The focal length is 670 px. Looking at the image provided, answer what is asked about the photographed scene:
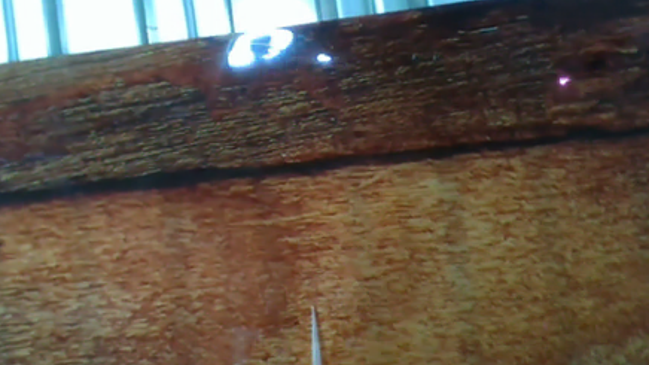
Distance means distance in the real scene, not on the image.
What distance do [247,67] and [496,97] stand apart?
0.109m

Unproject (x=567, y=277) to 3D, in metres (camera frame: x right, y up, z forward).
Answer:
(0.104, -0.041, 0.286)

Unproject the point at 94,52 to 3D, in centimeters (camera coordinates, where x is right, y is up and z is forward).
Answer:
(-10.1, 5.7, 29.9)

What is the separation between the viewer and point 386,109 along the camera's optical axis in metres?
0.294

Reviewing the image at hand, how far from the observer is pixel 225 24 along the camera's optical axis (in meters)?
0.301

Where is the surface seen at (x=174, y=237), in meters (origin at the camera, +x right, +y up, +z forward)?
(-0.065, -0.024, 0.291)

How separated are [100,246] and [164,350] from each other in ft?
0.173

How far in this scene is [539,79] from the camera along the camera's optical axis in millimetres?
294

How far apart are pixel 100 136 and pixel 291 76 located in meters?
0.087

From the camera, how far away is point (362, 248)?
28.9 centimetres

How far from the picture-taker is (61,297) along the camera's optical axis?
29.0 centimetres

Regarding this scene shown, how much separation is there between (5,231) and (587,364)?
0.839ft

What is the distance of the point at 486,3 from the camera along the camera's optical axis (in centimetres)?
29.7

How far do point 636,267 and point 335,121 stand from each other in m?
0.143

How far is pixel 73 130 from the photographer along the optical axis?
296 millimetres

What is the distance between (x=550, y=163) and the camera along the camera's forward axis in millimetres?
291

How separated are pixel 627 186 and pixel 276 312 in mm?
160

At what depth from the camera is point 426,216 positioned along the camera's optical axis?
29.0 centimetres
